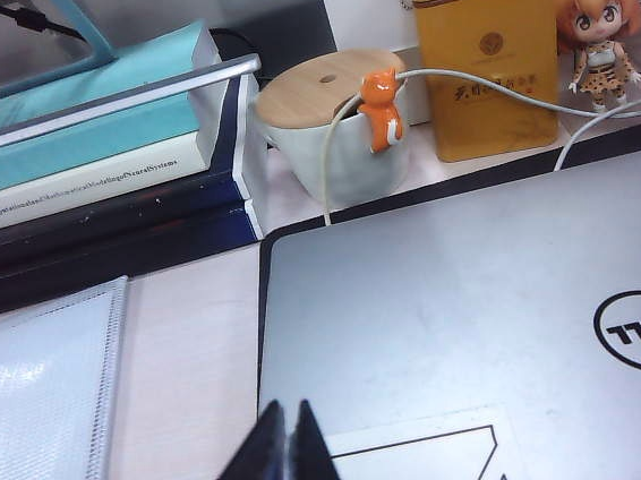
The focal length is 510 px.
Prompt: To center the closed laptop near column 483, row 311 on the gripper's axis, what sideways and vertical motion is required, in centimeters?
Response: The gripper should go 6.9 cm right and 7.8 cm down.

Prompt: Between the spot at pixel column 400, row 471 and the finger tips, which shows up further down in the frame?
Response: In the frame, the spot at pixel column 400, row 471 appears further down.

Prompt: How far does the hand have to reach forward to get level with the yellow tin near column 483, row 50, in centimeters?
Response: Close to 26.6 cm.

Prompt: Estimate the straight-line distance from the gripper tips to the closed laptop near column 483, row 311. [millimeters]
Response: 152 mm, roughly.

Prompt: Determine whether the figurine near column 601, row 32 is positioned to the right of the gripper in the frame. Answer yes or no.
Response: yes

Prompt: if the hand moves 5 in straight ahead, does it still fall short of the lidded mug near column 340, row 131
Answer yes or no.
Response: yes

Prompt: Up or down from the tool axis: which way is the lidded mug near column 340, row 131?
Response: In the gripper's own frame, the vertical direction toward the lidded mug near column 340, row 131 is down.

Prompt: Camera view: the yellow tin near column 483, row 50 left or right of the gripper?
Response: For the yellow tin near column 483, row 50, it's right.

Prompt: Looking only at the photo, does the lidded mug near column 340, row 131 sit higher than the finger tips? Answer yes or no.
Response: Yes.

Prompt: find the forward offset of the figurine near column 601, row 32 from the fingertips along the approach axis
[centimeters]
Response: It's 28.1 cm.

